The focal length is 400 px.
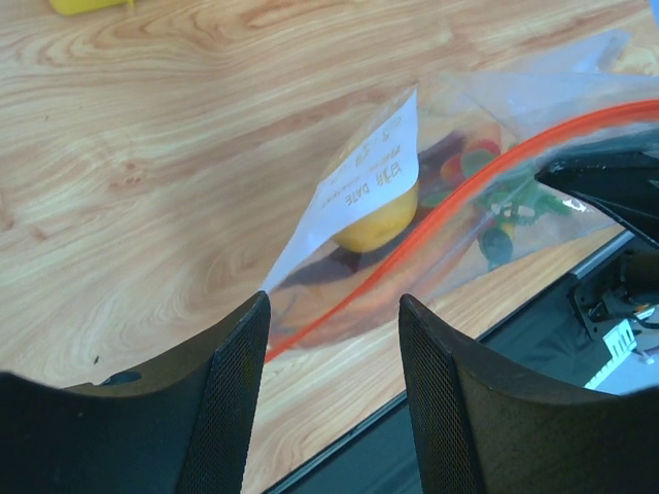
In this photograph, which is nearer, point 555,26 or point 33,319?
point 33,319

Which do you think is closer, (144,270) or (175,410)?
(175,410)

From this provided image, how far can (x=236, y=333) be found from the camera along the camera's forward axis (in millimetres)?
102

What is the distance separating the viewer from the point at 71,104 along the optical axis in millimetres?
291

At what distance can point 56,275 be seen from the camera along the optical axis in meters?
0.282

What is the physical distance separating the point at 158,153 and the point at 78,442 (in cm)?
30.3

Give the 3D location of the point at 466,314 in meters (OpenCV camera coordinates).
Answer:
(0.132, 0.065, 0.406)

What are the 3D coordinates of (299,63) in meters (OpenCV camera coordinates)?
(-0.033, -0.166, 0.356)

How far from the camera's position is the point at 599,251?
47.9 cm

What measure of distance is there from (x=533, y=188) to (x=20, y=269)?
323 millimetres

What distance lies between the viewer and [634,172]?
0.140 m

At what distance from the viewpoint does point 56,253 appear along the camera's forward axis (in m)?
0.283

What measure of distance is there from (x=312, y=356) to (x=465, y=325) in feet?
0.536

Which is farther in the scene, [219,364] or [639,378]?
[639,378]

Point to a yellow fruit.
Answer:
(379,221)

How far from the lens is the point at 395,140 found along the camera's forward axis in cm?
17.9

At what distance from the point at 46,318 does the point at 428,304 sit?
0.314 meters

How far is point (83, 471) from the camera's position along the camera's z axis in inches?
1.81
